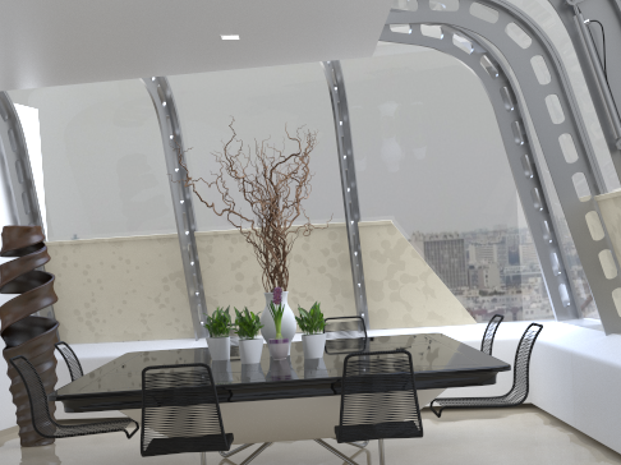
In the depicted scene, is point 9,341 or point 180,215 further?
point 180,215

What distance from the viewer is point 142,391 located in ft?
18.5

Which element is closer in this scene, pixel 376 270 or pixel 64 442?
pixel 64 442

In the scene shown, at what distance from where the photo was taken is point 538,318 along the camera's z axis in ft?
33.5

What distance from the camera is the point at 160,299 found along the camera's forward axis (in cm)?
1083

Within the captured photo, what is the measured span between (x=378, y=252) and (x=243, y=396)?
4394mm

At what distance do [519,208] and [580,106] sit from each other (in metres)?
2.12

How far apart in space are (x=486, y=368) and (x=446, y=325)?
4.35m

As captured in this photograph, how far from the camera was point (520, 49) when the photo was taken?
26.8 feet

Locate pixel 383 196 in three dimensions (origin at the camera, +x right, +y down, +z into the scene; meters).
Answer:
(0.66, -0.32, 10.19)

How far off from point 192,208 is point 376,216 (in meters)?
1.71

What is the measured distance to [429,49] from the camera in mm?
9569

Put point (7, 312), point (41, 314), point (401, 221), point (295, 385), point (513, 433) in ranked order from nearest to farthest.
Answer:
point (295, 385)
point (513, 433)
point (7, 312)
point (401, 221)
point (41, 314)

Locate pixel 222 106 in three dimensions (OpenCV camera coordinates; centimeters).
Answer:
(-77, -111, 1025)

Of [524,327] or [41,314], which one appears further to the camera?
[41,314]

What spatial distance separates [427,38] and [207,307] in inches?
133

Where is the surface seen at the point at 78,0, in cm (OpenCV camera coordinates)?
(-128, -128, 649)

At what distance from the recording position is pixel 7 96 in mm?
10490

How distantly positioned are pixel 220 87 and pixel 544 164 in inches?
115

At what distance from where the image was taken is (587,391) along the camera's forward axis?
773 centimetres

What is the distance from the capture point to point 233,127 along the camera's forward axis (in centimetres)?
1030

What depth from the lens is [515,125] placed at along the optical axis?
9.77m

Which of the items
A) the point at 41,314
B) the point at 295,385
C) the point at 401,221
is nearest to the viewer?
the point at 295,385
